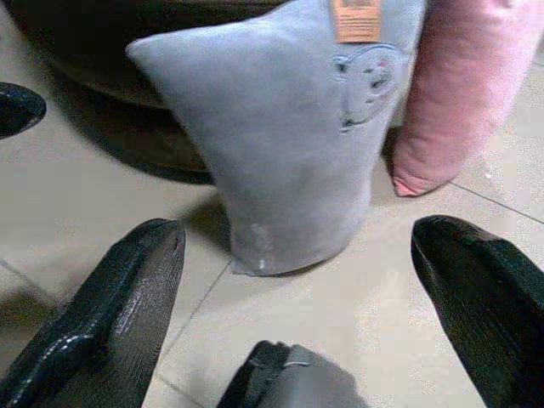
Is point (445,319) set back farther from the camera than point (289,337)? (yes/no)
no
i need the depth for point (491,38)
45.4 centimetres
Does point (371,35) sit beyond the 23 centimetres mark from the camera? (yes/no)
yes
I'd like to know which is nearer the camera: point (101,219) or point (302,17).
point (302,17)
